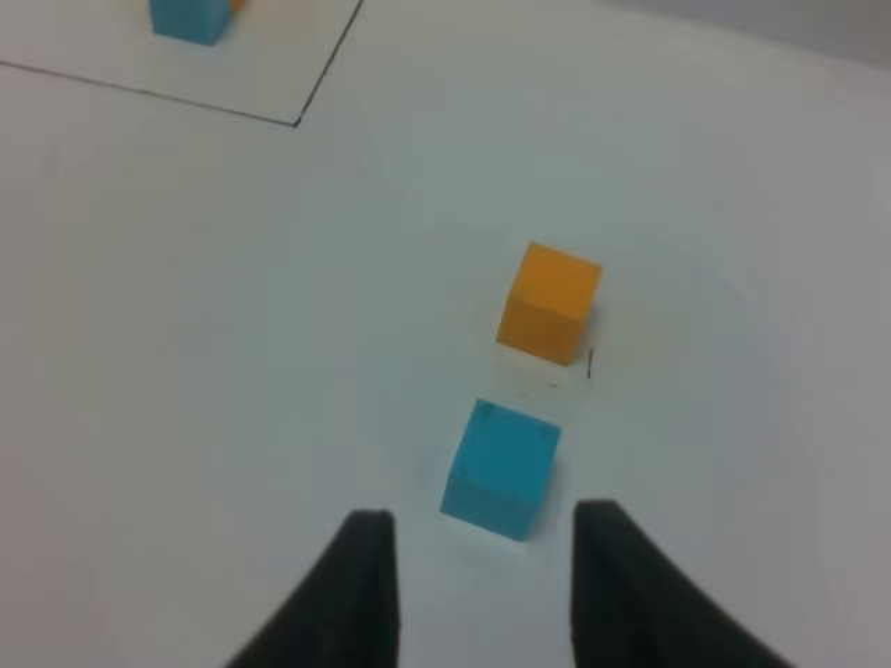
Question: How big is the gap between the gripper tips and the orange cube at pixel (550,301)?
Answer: Right now, the orange cube at pixel (550,301) is 30.6cm from the gripper tips.

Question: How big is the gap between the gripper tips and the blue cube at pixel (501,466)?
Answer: Right now, the blue cube at pixel (501,466) is 24.3cm from the gripper tips.

